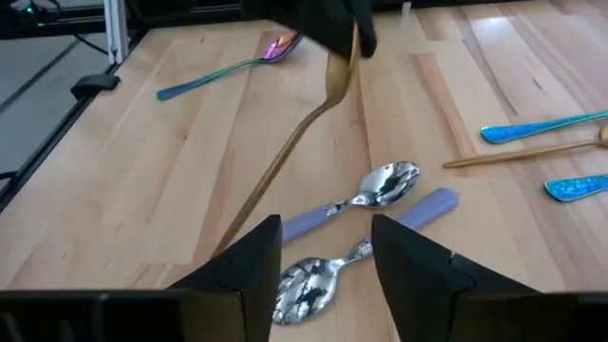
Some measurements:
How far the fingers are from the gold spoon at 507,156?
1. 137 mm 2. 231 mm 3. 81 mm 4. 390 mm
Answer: 2
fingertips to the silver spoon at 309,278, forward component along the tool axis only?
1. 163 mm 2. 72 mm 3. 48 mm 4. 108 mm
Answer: 2
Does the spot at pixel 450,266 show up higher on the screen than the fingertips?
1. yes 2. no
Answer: 2
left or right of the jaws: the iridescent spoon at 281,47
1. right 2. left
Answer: 2
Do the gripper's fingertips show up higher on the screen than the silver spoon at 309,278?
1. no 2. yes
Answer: 2
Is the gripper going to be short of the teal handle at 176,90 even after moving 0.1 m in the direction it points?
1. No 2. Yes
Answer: 2
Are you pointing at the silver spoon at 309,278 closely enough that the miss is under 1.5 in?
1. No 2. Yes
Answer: 1
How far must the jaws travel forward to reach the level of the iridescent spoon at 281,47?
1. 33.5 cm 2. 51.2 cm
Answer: 1
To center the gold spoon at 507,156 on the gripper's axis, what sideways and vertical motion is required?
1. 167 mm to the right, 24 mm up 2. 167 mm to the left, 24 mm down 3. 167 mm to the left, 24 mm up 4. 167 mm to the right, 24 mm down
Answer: 4
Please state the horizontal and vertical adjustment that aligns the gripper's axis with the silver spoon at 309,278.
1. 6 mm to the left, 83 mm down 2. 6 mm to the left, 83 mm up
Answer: 1
